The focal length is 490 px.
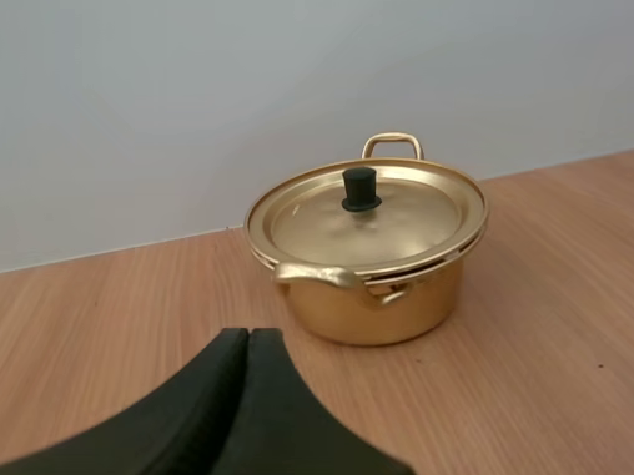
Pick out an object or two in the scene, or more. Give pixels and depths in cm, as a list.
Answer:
- pot [377, 303]: 28.5 cm

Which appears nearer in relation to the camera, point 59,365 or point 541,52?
point 59,365

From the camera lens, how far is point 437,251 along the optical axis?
284mm

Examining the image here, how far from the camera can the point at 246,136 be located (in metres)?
0.46

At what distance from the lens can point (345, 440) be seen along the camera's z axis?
67 millimetres

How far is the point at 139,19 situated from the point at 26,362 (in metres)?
0.29

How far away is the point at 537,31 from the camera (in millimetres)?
459

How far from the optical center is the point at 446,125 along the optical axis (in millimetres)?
492

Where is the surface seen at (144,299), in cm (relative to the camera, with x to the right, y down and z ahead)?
(-14.8, 5.3, 41.1)

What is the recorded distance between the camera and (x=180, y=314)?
387 millimetres

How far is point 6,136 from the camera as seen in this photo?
0.42 metres

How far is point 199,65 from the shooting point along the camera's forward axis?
421 mm

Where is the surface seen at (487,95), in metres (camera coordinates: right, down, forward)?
(0.169, -0.142, 0.483)

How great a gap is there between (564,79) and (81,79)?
461mm

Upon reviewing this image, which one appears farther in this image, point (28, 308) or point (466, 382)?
point (28, 308)

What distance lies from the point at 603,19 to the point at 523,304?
0.31 m

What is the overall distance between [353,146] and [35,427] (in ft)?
1.16

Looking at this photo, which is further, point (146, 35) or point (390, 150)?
point (390, 150)
